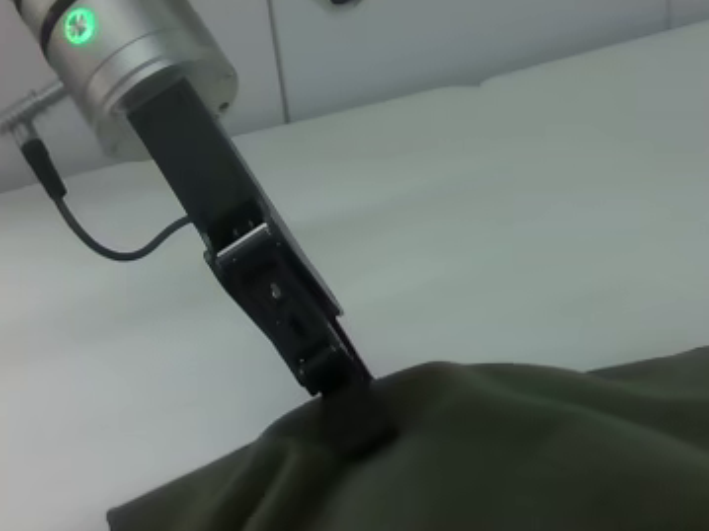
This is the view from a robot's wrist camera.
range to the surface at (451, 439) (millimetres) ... 409
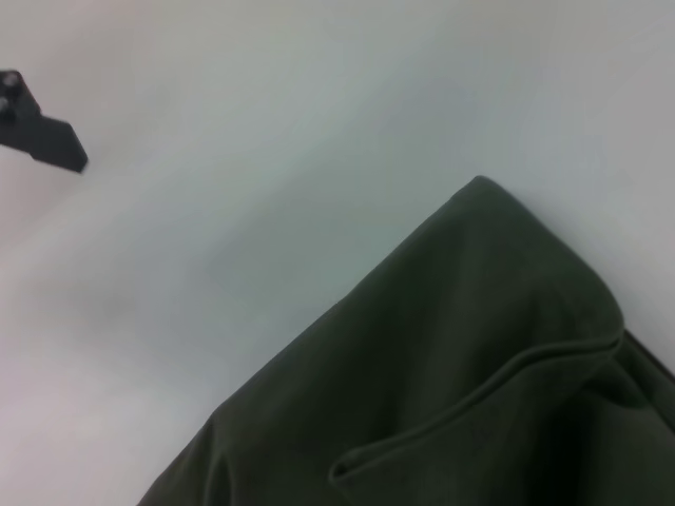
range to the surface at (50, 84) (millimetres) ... 443
